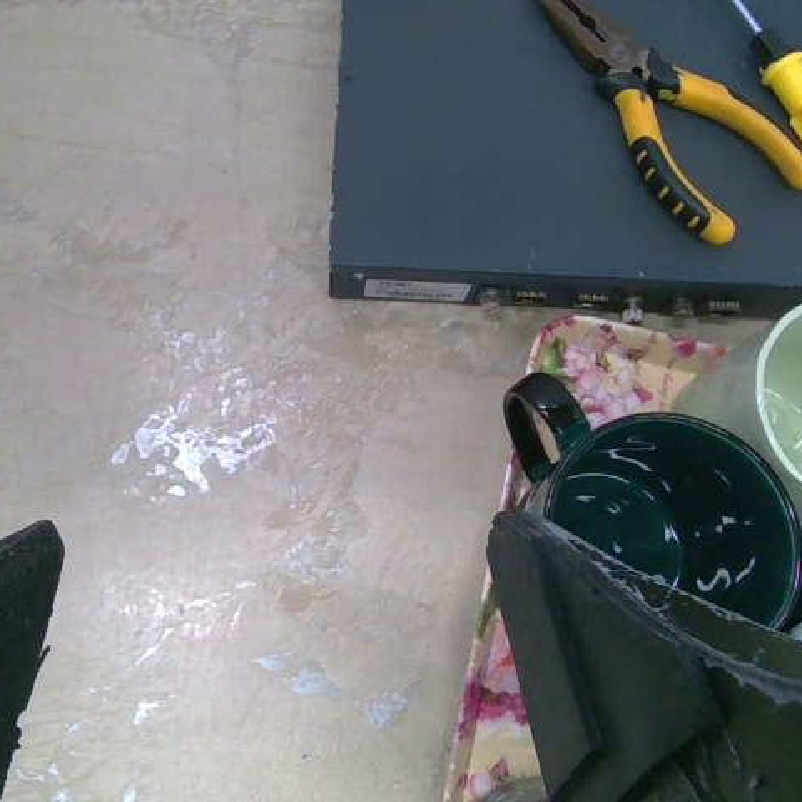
(1) Would a small leftward shift of the gripper, as seen by the wrist camera, take it toward or away from the dark teal cup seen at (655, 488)?
A: toward
B: away from
Solution: B
(2) If I push the dark teal cup from its right side, will it move away from the centre or toward the centre of the photo?
A: toward the centre
B: away from the centre
Solution: A
(3) Tapping the floral tray seen at (625, 366) on its right edge sends it which way, away from the centre or toward the centre of the image?
A: toward the centre
B: away from the centre
Solution: A
